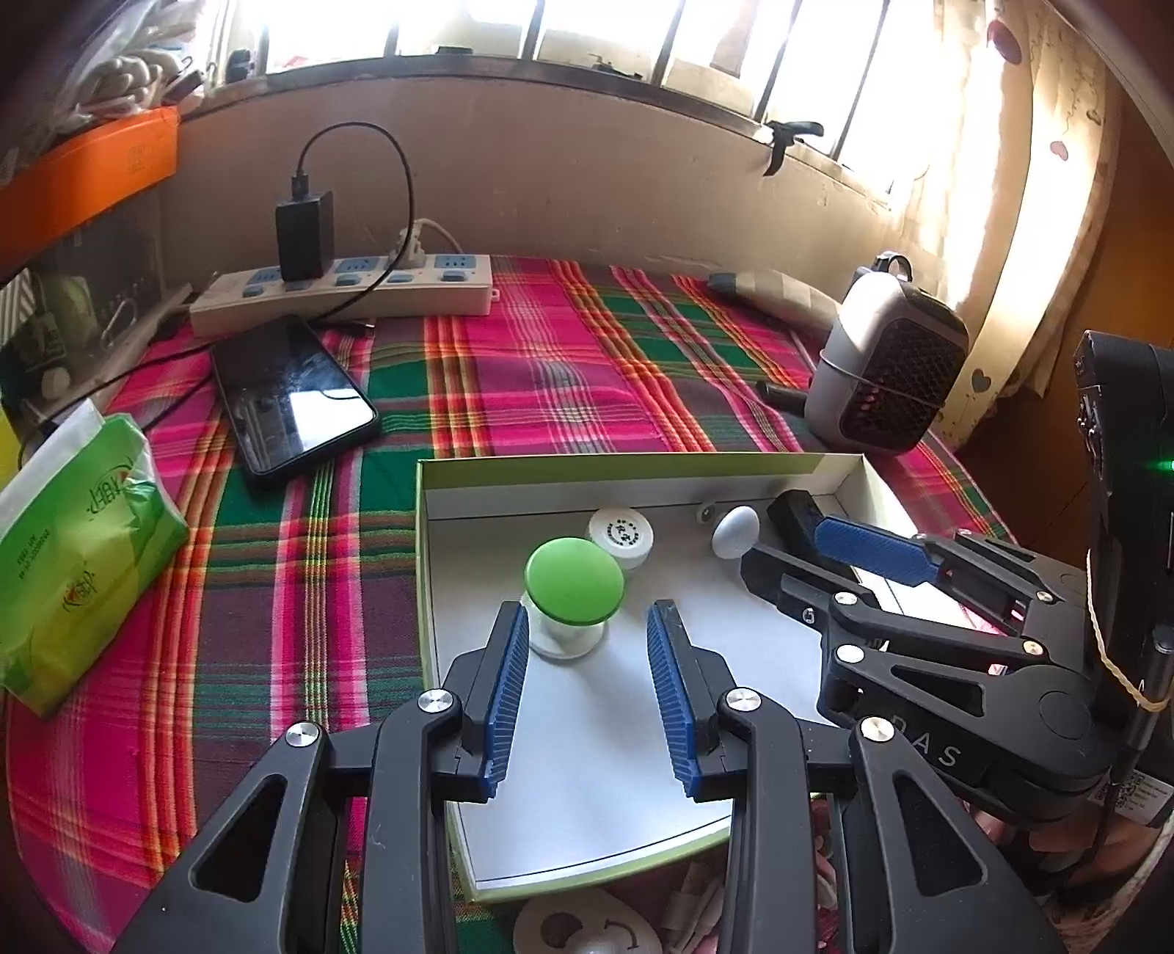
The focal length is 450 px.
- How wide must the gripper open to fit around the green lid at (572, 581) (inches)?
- 1.3 inches
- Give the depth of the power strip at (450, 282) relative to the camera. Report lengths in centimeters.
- 29.3 centimeters
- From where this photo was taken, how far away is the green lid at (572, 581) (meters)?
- 0.145 meters
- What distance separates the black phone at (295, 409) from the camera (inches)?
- 7.9 inches
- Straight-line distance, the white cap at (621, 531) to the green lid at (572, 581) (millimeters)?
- 40 millimeters
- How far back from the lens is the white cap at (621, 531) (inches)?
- 7.0 inches
